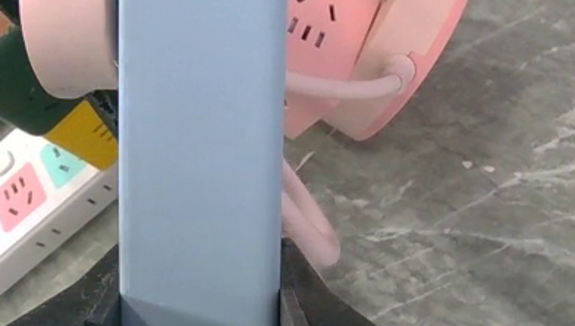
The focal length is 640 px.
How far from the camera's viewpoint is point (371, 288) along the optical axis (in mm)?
316

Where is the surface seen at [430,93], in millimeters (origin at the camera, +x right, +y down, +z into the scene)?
(75, -37, 347)

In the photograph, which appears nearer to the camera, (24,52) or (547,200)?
(24,52)

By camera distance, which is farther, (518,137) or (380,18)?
(518,137)

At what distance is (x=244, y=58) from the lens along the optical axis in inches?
3.97

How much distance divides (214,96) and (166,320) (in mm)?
38

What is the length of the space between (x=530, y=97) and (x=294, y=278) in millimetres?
251

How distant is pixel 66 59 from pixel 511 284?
0.799 feet

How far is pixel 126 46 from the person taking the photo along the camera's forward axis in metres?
0.10

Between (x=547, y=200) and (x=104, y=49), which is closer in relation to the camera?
(x=104, y=49)

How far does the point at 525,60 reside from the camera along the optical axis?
0.34 meters

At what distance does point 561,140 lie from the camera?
0.31m

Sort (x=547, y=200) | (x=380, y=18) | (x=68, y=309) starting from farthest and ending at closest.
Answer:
(x=547, y=200)
(x=380, y=18)
(x=68, y=309)

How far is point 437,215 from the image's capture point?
31.9 centimetres

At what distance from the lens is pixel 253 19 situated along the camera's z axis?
0.329 ft

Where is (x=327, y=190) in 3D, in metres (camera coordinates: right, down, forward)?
(0.021, 0.015, 0.345)

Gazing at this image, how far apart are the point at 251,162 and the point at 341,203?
0.24m

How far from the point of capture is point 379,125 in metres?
0.29

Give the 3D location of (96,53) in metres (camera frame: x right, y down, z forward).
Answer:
(-0.034, -0.019, 0.109)

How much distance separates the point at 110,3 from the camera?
106 mm

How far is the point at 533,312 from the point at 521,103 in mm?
103

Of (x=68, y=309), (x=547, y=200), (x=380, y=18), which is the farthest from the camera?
(x=547, y=200)

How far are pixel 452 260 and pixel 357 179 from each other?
65 mm
